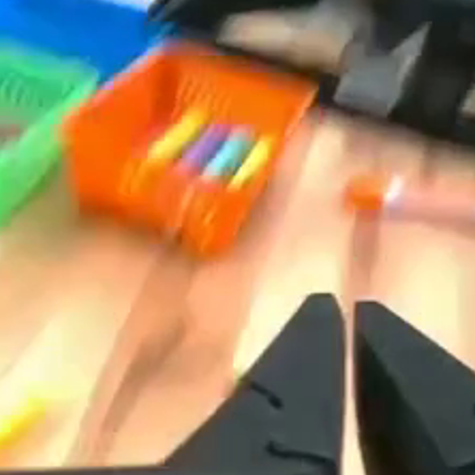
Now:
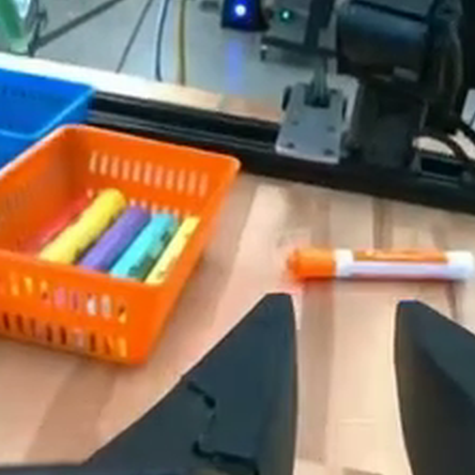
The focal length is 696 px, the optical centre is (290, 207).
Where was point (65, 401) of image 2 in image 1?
[158, 276]
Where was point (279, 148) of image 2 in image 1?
[343, 86]
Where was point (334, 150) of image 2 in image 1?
[394, 92]
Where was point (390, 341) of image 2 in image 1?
[427, 262]
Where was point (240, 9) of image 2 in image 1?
out of view
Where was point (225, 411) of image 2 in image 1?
on the gripper
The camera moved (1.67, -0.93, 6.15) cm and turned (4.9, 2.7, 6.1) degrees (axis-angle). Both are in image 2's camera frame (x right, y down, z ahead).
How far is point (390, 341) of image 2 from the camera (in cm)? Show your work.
In image 1: (427, 262)
Lens distortion: small
With the camera's turn undone = (427, 262) rotated by (-4.9, -2.7, -6.1) degrees = (403, 308)
Shift in y = 308 − 341 = -33 px
Pixels from centre = 308 − 207 = 101 px
Depth = (focal length × move down − pixels from centre × move ahead) ÷ shift = (696 × (-0.93) − 101 × 6.15) ÷ (-33) = (-647.28 − 621.15) ÷ (-33) = -1268.43 ÷ (-33) = 38.4 cm
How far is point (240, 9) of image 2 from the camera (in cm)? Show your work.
In image 1: out of view, so can't triangulate
Depth ≈ 355.1 cm
